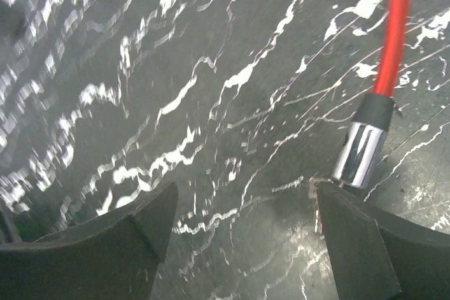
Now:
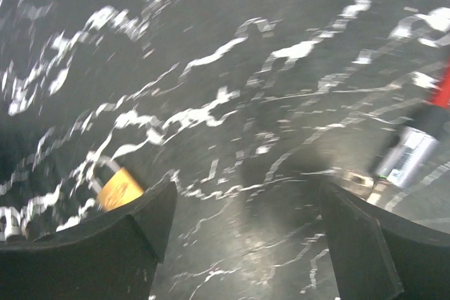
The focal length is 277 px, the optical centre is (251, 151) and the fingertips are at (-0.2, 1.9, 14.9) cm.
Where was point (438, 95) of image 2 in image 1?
[377, 81]
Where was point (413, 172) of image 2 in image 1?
[370, 166]
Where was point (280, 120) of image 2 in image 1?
[242, 144]
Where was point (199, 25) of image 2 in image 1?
[160, 78]
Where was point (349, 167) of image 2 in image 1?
[311, 175]
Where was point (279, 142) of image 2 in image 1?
[244, 165]
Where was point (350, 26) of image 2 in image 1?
[284, 40]
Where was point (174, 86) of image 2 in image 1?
[152, 136]
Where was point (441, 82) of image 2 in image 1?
[377, 67]
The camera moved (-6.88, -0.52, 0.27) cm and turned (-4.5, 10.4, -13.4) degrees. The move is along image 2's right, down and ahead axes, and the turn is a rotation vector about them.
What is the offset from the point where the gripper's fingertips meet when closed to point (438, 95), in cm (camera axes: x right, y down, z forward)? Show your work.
Same point in image 1: (377, 81)
Lens distortion: small
Without the rotation = (377, 81) rotated by (4.5, -10.4, 13.4) degrees = (337, 87)
Disparity in x = 337 − 438 = -101 px
Pixels from centre = 337 − 251 = 86 px
Depth = (focal length × move right − pixels from centre × move ahead) ÷ disparity = (277 × (-6.88) − 86 × 0.27) ÷ (-101) = (-1905.76 − 23.22) ÷ (-101) = -1928.98 ÷ (-101) = 19.1 cm
Right of the camera ≈ 13.1 cm
Down from the camera ≈ -3.9 cm
From the fingertips = (right, down, depth) − fingertips = (13.1, -3.9, 19.1) − (-0.2, 1.9, 14.9) = (13.3, -5.8, 4.2) cm
Between the fingers? no
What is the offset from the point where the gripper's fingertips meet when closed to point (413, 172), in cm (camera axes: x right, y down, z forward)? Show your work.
Same point in image 1: (370, 166)
Lens distortion: small
Without the rotation = (370, 166) rotated by (4.5, -10.4, 13.4) degrees = (310, 164)
Disparity in x = 310 − 413 = -103 px
Pixels from centre = 310 − 251 = 59 px
Depth = (focal length × move right − pixels from centre × move ahead) ÷ disparity = (277 × (-6.88) − 59 × 0.27) ÷ (-103) = (-1905.76 − 15.93) ÷ (-103) = -1921.69 ÷ (-103) = 18.7 cm
Right of the camera ≈ 11.1 cm
Down from the camera ≈ 1.4 cm
From the fingertips = (right, down, depth) − fingertips = (11.1, 1.4, 18.7) − (-0.2, 1.9, 14.9) = (11.3, -0.5, 3.8) cm
Between the fingers? no
